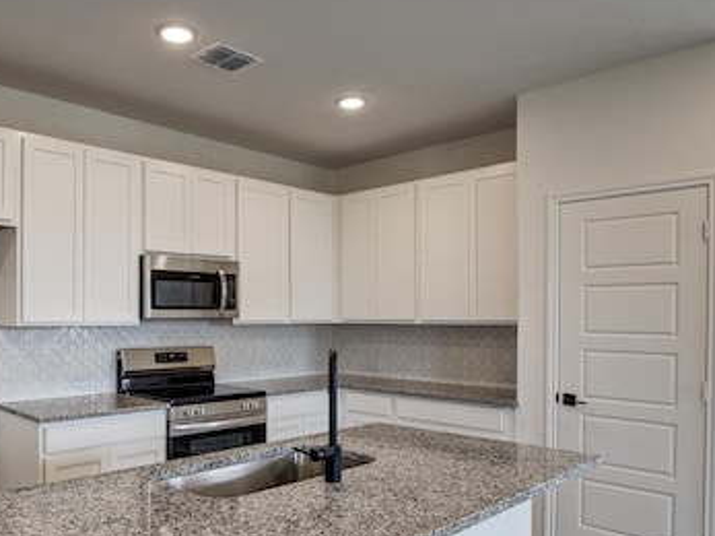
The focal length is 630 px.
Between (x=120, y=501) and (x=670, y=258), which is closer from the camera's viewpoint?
(x=120, y=501)

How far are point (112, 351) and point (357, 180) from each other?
2.68 meters

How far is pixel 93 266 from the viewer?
11.3 ft

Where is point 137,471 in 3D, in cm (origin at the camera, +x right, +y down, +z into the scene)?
(-71, 65, 190)

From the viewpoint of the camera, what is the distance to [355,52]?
10.6 ft

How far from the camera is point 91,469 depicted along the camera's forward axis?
3.05 meters

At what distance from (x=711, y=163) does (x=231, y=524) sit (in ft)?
9.58

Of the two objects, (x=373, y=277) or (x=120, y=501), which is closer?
(x=120, y=501)

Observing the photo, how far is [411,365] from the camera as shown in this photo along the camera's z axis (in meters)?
4.96

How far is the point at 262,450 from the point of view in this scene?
7.14ft

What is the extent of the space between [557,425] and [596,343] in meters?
0.51

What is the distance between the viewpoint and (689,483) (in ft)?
10.9

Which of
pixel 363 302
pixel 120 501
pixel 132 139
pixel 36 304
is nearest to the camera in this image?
pixel 120 501

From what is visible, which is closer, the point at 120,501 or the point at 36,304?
the point at 120,501

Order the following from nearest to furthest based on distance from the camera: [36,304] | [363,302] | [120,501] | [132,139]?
[120,501] → [36,304] → [132,139] → [363,302]

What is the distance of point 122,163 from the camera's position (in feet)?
11.9

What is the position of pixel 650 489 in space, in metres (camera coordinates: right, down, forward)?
(1.47, 1.15, 3.41)

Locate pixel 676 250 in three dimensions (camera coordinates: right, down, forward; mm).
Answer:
(1549, -73, 3399)

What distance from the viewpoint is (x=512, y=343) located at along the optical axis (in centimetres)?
445

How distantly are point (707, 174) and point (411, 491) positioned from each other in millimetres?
2371

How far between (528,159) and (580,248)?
609 millimetres

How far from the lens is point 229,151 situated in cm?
480

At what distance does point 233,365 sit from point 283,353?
538 millimetres
